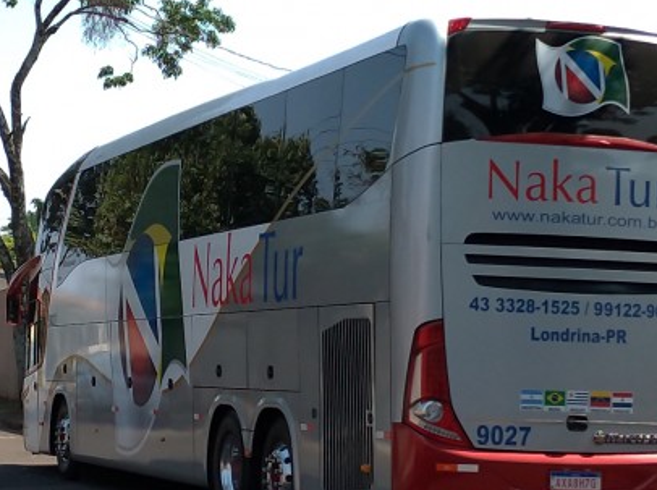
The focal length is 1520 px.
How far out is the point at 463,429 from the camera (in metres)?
10.9

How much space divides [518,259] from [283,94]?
11.5 ft

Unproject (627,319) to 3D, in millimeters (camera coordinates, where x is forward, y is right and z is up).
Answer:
(11306, 2231, -557)

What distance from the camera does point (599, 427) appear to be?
11181mm

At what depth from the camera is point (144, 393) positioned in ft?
55.4

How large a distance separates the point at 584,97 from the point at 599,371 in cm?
203

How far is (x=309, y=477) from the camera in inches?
495

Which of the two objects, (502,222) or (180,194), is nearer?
(502,222)

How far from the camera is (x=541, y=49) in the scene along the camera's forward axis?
1122cm

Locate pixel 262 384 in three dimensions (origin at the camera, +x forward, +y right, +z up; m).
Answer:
(13.70, -0.59, -1.25)

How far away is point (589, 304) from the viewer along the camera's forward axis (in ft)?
36.8

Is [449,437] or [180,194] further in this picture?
[180,194]

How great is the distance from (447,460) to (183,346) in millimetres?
5441

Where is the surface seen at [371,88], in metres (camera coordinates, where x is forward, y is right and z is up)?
(11.95, 0.34, 1.23)

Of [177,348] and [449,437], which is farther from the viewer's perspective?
[177,348]

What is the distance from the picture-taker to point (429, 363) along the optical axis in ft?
35.8

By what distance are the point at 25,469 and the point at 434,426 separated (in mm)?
11530

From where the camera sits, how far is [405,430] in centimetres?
1102

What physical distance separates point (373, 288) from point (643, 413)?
2235 millimetres

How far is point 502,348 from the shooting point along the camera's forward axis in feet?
36.2

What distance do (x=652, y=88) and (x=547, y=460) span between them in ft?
9.65
